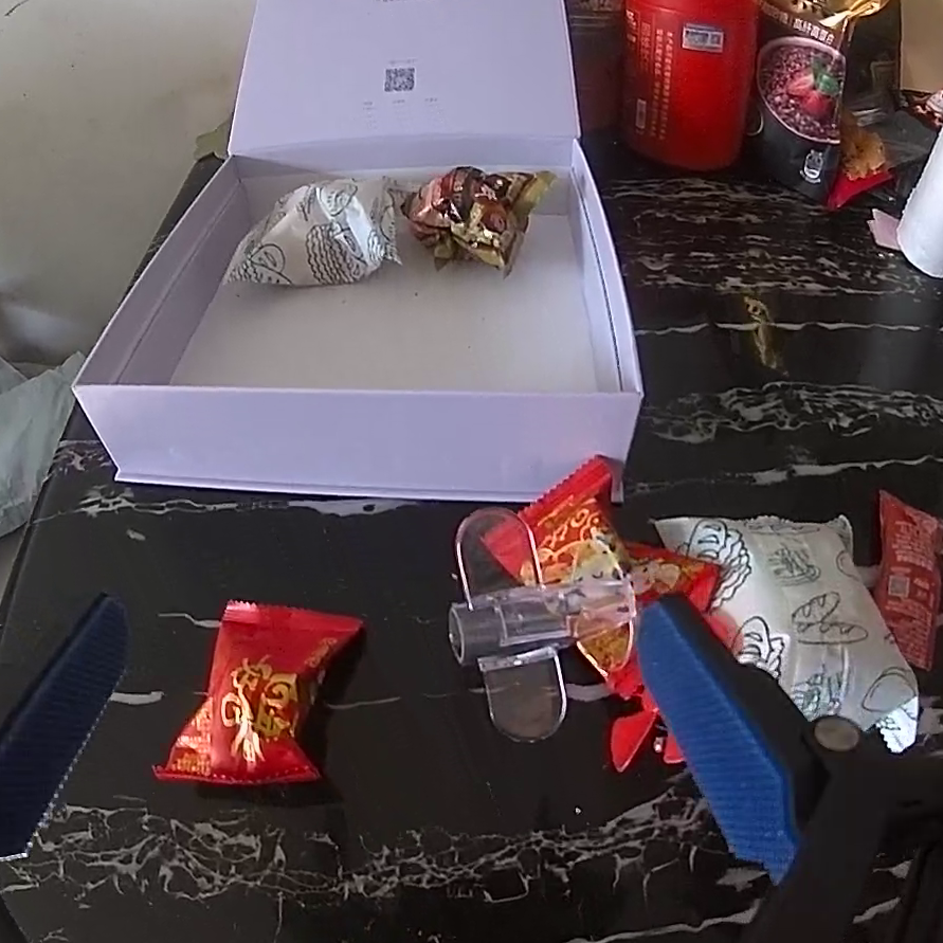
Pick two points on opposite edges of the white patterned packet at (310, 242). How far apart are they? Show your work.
Physical size ≈ 5.8 cm
Edges: (307, 184), (314, 287)
Size in the image = √((314 - 307)² + (287 - 184)²) = 103 px
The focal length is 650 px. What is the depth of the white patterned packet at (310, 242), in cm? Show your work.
Distance from the camera = focal length · physical size / size in the image = 650 · 5.8 / 103 = 36.6 cm
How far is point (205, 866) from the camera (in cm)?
16.6
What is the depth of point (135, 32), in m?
0.56
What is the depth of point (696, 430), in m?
0.27
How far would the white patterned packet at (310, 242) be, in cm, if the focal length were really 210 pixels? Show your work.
Distance from the camera = focal length · physical size / size in the image = 210 · 5.8 / 103 = 11.8 cm
